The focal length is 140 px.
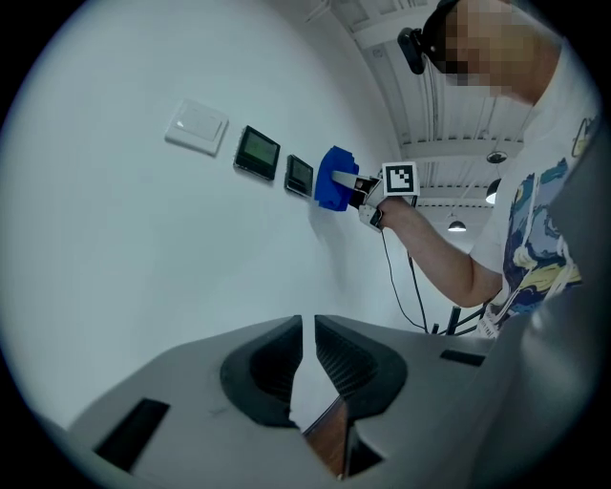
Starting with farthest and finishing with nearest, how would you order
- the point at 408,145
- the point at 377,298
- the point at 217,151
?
the point at 408,145
the point at 377,298
the point at 217,151

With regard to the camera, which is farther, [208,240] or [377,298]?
[377,298]

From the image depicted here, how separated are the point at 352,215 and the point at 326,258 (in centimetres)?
25.4

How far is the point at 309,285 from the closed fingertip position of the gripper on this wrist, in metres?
0.288

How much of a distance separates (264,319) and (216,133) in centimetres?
37.1

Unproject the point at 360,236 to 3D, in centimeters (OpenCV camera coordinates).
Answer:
(25.2, -3.4, 65.9)

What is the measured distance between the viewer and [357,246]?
2.084 feet

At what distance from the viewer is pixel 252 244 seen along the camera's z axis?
0.867 feet

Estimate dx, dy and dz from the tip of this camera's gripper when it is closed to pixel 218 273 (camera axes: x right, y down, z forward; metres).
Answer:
(-0.157, -0.003, 0.107)

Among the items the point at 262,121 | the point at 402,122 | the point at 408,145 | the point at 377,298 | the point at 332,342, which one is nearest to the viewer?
the point at 332,342

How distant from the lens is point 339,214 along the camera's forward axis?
503mm

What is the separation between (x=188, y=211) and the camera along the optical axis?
0.179 metres

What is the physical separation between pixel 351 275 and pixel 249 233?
1.570 feet

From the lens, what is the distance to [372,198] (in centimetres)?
27.7

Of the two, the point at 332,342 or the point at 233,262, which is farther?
the point at 233,262

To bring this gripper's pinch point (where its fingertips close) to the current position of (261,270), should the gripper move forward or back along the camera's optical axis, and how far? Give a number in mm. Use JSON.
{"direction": "forward", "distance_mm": 170}

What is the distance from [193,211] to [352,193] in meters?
0.344

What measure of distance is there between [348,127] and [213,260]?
2.569 ft

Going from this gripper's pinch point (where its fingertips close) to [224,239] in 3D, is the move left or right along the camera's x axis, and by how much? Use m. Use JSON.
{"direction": "left", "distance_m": 0.147}

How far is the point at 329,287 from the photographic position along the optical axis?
0.468 meters

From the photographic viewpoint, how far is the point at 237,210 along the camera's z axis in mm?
239

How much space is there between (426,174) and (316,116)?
361.8 cm

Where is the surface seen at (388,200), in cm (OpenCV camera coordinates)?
(17.3, -9.3, 27.9)

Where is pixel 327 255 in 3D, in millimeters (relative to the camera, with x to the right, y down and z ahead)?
(66, 38, 454)

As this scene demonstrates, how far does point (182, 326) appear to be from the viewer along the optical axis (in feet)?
0.546

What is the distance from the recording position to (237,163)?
0.726 ft

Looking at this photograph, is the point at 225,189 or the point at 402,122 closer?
the point at 225,189
